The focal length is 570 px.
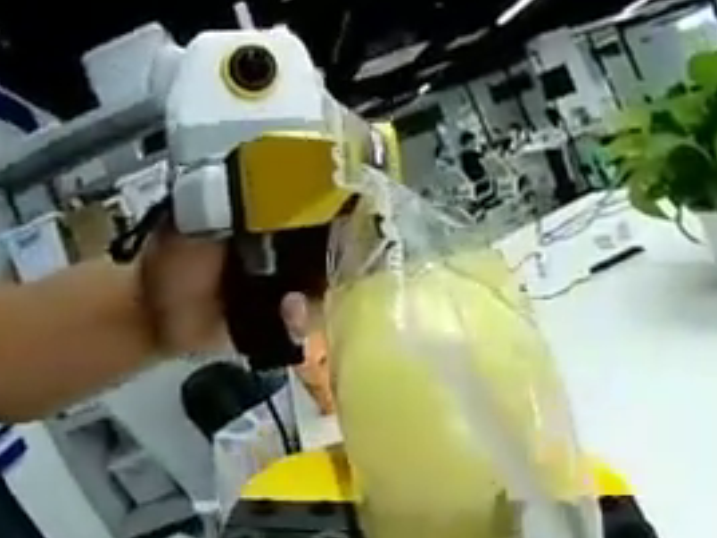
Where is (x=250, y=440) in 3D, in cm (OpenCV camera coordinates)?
(-25.5, 39.7, 124.8)

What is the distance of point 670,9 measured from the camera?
14.041ft

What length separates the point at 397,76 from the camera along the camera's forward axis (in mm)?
5448

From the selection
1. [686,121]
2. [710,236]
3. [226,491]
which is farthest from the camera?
[226,491]

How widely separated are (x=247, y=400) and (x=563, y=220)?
1058mm

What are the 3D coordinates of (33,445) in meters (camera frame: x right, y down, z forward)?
(-1.371, 0.770, 2.001)

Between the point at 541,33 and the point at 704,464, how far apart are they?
18.137ft

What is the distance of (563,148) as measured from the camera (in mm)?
5259

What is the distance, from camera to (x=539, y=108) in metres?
5.254

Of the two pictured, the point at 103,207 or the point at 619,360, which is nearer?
the point at 619,360

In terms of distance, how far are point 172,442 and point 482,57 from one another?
5010mm

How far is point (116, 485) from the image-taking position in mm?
2455

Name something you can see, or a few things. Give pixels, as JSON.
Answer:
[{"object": "clear plastic bag", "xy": [440, 448]}]

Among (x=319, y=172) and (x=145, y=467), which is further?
(x=145, y=467)

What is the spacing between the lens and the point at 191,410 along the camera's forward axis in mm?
1491

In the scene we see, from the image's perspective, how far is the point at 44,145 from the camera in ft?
6.802

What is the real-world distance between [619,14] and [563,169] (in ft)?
5.487

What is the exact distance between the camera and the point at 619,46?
15.474ft
